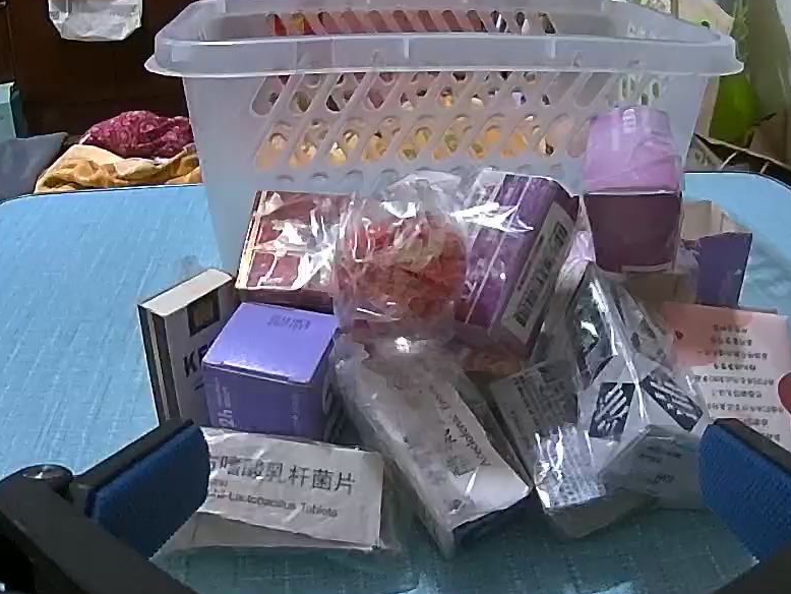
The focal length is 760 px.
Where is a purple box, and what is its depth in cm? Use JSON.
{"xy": [267, 359], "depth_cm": 23.8}
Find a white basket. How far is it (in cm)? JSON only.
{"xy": [307, 88], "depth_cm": 32.6}
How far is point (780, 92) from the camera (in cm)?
114.2
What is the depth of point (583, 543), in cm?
23.4
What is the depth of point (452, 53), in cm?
31.8
